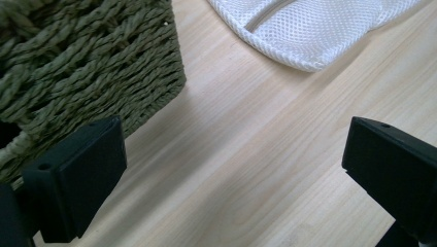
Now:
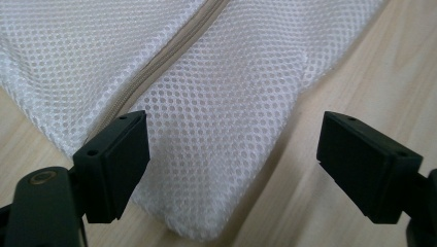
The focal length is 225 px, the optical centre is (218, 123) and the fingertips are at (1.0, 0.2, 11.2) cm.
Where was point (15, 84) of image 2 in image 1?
out of view
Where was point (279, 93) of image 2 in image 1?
[365, 17]
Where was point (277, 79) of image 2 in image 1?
[364, 11]
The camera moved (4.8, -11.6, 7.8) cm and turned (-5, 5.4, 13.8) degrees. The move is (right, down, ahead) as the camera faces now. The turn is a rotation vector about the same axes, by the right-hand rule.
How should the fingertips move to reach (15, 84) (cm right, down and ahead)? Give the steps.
Same point in image 1: out of view, so can't triangulate
Depth by eye ≈ 12.1 cm
Right of the camera = (x − centre x) × depth / focal length = (15 − 218) × 12.1 / 225 = -10.9 cm
Down from the camera = (y − centre y) × depth / focal length = (84 − 123) × 12.1 / 225 = -2.1 cm
Offset = (right, down, depth) − fingertips = (-10.9, -2.1, 12.1) − (1.0, 0.2, 11.2) = (-11.9, -2.3, 0.9) cm
Between the fingers? no
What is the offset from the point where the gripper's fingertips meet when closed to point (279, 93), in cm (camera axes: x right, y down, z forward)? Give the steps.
Same point in image 1: (365, 17)
Lens distortion: small
Without the rotation = (365, 17) rotated by (5, -5.4, -13.8) degrees = (312, -32)
Disparity in y = -32 − 93 = -125 px
Pixels from centre = -32 − 123 = -155 px
Depth = (focal length × move down − pixels from centre × move ahead) / disparity = (225 × (-11.6) − (-155) × 7.8) / (-125) = (-2610 − (-1209)) / (-125) = -1401 / (-125) = 11.2 cm
Right of the camera = (x − centre x) × depth / focal length = (279 − 218) × 11.2 / 225 = 3.0 cm
Down from the camera = (y − centre y) × depth / focal length = (93 − 123) × 11.2 / 225 = -1.5 cm
Offset = (right, down, depth) − fingertips = (3.0, -1.5, 11.2) − (1.0, 0.2, 11.2) = (2.0, -1.7, 0.0) cm
Between the fingers? maybe
